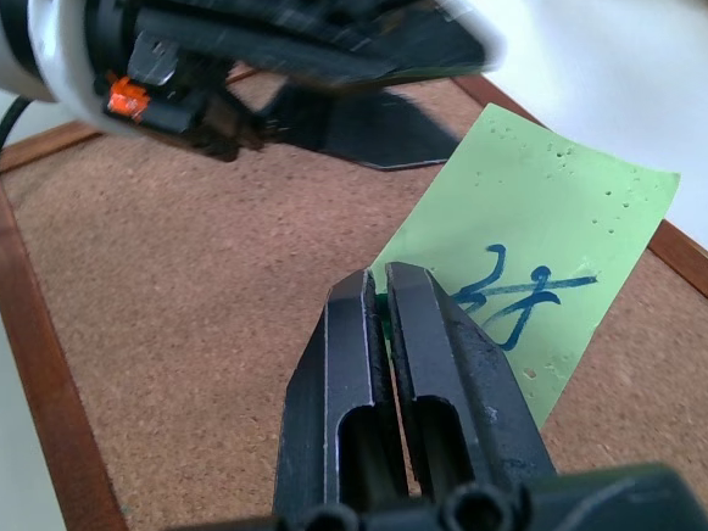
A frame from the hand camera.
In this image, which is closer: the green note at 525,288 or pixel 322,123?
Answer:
The green note at 525,288 is closer.
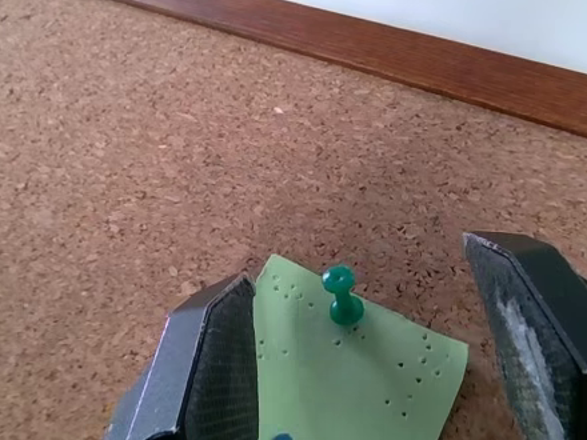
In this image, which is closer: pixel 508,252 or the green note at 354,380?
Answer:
Pixel 508,252 is closer.
